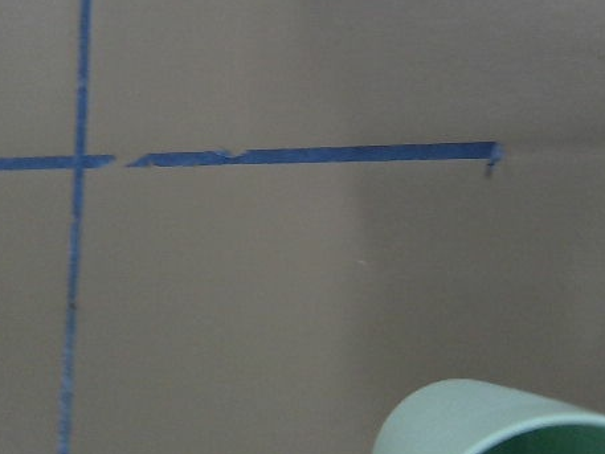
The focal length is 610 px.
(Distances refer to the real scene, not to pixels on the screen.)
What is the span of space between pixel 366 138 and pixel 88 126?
21.9 centimetres

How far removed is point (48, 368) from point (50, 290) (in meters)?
0.059

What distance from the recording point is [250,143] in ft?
1.382

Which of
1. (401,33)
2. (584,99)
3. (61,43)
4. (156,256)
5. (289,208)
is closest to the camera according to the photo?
(584,99)

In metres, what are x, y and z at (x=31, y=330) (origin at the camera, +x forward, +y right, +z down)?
(0.485, -0.210, 0.079)

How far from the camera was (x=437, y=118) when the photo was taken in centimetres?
37.7

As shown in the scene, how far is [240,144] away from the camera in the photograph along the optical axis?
42.4cm

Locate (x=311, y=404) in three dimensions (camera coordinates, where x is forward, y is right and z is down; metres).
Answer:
(0.404, 0.006, 0.115)

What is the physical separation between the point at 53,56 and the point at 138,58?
7.9cm

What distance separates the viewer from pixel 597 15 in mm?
345

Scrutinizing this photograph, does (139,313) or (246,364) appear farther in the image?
(139,313)

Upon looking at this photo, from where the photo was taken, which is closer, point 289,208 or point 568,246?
point 568,246

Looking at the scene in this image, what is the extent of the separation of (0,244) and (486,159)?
379 millimetres

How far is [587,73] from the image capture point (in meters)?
0.347

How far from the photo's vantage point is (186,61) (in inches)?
17.31

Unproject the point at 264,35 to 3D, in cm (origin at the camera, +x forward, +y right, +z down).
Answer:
(41.9, -2.7, -13.3)

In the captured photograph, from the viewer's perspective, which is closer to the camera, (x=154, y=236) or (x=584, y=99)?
(x=584, y=99)

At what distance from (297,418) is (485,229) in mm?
173

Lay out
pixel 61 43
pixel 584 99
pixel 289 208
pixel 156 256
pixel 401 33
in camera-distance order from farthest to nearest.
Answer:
pixel 61 43 > pixel 156 256 > pixel 289 208 > pixel 401 33 > pixel 584 99

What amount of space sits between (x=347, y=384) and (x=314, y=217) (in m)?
0.109

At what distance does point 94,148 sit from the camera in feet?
1.529

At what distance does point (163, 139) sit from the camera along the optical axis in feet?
1.462

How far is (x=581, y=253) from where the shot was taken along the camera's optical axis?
349 mm
